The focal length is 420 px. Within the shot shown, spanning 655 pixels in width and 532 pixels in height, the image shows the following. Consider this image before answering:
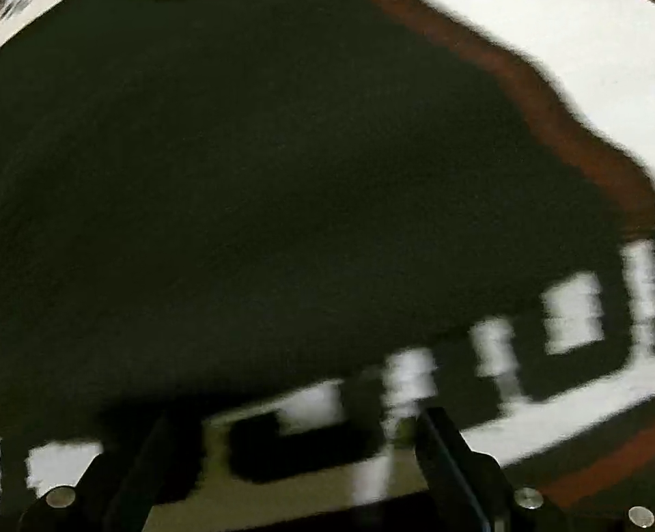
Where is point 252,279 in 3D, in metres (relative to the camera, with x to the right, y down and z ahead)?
(-0.026, 0.005, 0.142)

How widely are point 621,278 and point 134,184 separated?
195 mm

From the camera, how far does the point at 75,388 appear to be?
0.457 ft

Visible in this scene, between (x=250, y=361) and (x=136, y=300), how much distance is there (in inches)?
2.02

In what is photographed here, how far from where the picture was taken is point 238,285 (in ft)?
0.465

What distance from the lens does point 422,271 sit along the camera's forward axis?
135 mm

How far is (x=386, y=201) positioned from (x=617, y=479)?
12.8 cm

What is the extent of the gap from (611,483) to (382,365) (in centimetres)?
9.3

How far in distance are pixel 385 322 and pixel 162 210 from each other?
95 millimetres

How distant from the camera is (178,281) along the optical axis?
14.6 centimetres

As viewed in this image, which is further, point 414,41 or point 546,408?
point 414,41

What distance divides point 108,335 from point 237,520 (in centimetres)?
8.4

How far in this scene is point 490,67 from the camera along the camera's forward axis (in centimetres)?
16.2

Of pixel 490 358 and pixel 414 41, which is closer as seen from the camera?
pixel 490 358

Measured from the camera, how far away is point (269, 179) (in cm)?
15.3

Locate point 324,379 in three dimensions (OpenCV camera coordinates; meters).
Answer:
(-0.001, 0.036, 0.130)

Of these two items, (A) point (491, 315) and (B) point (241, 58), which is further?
(B) point (241, 58)

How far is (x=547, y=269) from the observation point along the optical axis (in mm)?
130

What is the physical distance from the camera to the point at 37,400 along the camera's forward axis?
5.51 inches

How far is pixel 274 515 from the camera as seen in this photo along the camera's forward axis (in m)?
0.118

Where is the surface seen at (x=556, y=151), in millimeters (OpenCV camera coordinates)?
(90, -46, 144)
